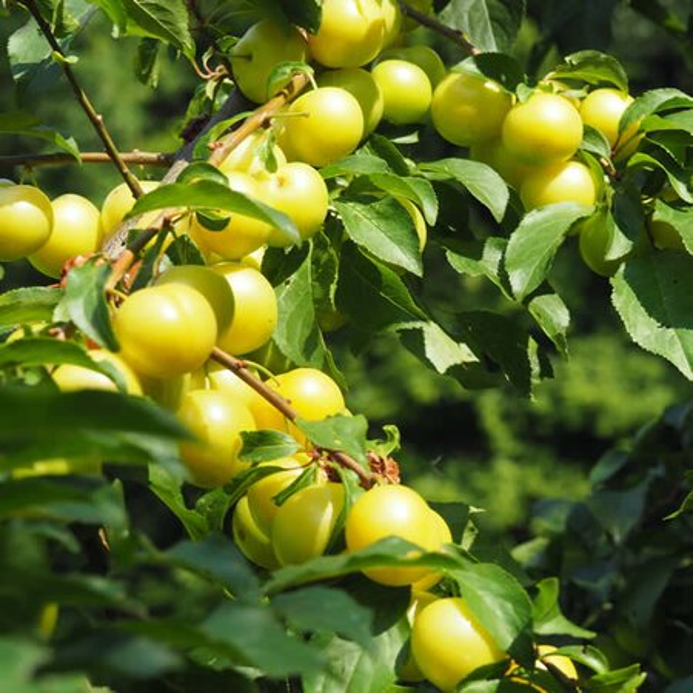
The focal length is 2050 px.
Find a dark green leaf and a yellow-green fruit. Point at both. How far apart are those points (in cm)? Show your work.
Dark green leaf: at (213, 202), depth ≈ 56.0 cm
Yellow-green fruit: at (165, 330), depth ≈ 54.1 cm
Difference in the image plane ≈ 3.7 cm
Depth difference = 56.0 - 54.1 = 1.9 cm
Total distance = √(difference in the image plane² + depth difference²) = √(3.7² + 1.9²) = 4.2 cm
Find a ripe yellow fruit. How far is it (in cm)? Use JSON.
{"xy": [68, 234], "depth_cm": 65.2}
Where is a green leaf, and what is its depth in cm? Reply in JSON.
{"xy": [359, 562], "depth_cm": 51.4}
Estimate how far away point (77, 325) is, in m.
0.532
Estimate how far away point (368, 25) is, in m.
0.692
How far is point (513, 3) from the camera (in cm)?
80.0
